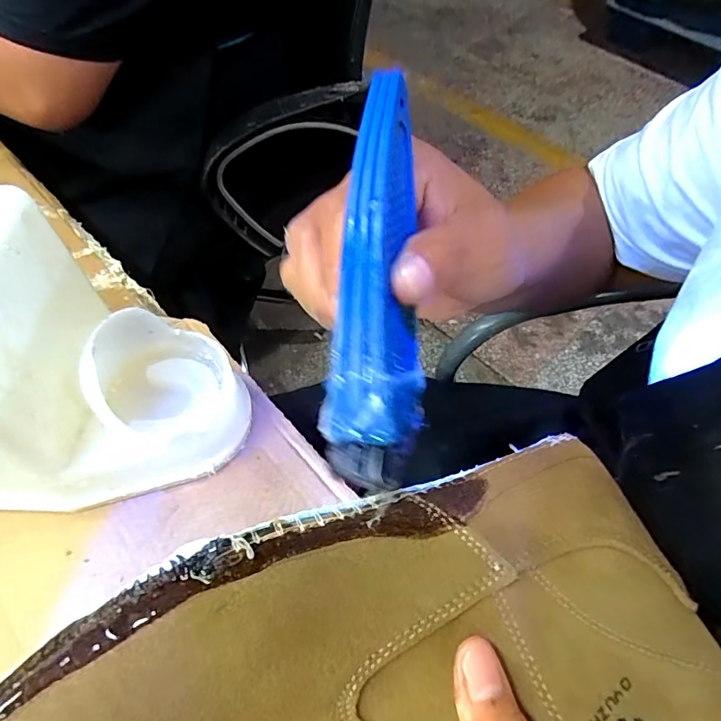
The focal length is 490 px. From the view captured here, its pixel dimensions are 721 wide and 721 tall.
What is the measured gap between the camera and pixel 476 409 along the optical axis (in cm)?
48.3

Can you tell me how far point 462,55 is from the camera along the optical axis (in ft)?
8.22

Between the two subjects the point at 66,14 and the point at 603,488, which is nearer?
the point at 603,488

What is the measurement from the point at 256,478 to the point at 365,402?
0.668ft

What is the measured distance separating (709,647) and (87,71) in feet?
2.12

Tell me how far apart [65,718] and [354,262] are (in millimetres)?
146

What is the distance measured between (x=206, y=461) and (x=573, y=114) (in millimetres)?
2224

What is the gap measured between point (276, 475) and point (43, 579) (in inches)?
6.13

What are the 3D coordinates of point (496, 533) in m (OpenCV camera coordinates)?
(0.047, 0.061, 0.167)

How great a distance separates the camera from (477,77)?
2319 mm

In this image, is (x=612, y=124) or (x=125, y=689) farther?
(x=612, y=124)

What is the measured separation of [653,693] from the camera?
0.521 ft

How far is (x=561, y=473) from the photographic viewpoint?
0.19 m

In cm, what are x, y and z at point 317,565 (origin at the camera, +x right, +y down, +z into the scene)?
(-1.3, 6.2, 14.3)

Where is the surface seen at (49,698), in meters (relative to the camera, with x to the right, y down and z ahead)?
(-0.077, 0.084, 0.116)

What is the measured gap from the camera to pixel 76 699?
116 millimetres

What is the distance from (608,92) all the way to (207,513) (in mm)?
2521

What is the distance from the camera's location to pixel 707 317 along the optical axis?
0.842 ft

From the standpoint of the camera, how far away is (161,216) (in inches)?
27.27

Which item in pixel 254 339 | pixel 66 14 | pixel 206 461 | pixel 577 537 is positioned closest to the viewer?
pixel 577 537

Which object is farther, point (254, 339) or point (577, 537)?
point (254, 339)

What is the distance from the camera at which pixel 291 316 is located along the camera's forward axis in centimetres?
133.4

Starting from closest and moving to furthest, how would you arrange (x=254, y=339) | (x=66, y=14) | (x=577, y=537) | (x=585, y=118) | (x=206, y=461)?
1. (x=577, y=537)
2. (x=206, y=461)
3. (x=66, y=14)
4. (x=254, y=339)
5. (x=585, y=118)
